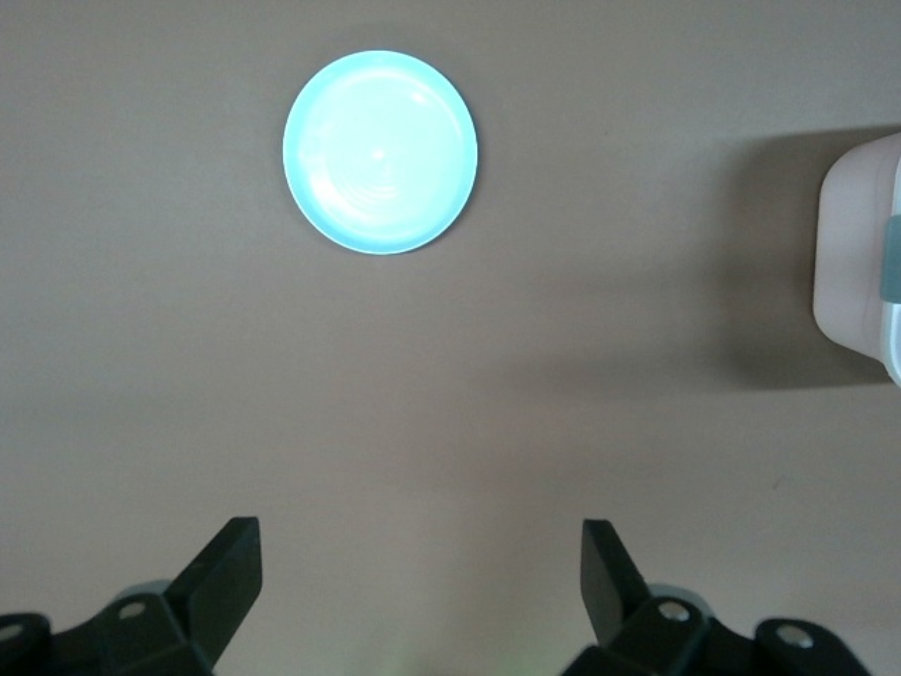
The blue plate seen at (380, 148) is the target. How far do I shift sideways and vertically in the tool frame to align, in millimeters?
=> You'd move 62 mm to the left and 219 mm up.
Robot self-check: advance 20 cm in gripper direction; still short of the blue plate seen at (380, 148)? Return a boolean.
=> True
